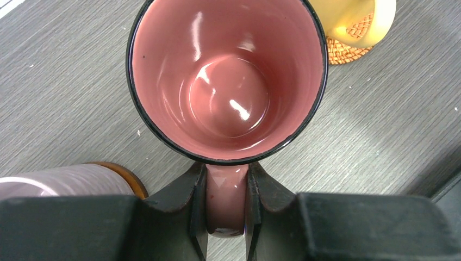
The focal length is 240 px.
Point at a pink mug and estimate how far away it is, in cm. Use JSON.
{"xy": [228, 59], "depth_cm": 14.9}
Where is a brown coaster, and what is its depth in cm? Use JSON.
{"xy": [343, 54], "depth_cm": 24.4}
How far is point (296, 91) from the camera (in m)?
0.121
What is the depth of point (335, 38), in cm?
22.2
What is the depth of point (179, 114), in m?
0.134
